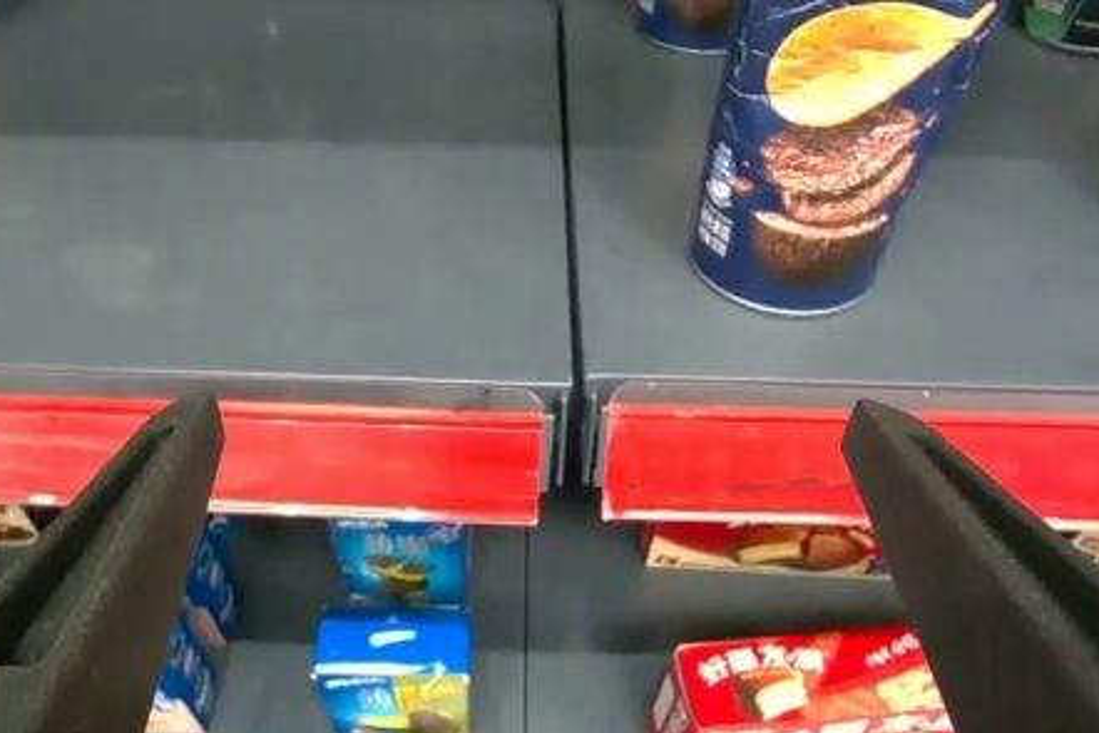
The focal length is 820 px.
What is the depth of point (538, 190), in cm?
30.4
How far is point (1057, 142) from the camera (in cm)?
31.1
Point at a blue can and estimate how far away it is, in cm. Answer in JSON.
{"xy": [836, 108], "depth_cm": 20.7}
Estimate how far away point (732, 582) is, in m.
0.58
